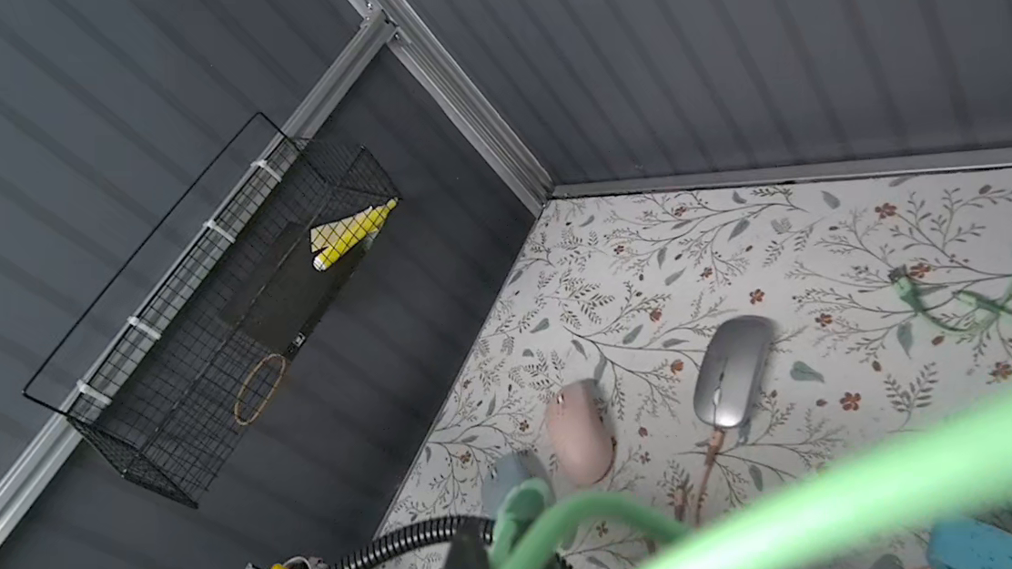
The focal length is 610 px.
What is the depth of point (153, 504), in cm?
67.8
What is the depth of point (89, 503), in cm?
63.9
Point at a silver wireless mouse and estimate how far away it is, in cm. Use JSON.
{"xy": [731, 368], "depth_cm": 59.5}
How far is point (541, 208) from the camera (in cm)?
103.7
